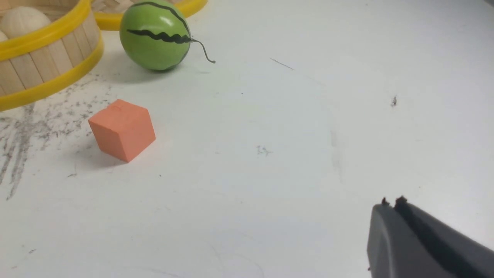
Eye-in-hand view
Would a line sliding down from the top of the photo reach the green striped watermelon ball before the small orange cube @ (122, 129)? yes
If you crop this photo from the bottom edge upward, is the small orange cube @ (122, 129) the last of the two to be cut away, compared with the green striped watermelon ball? no
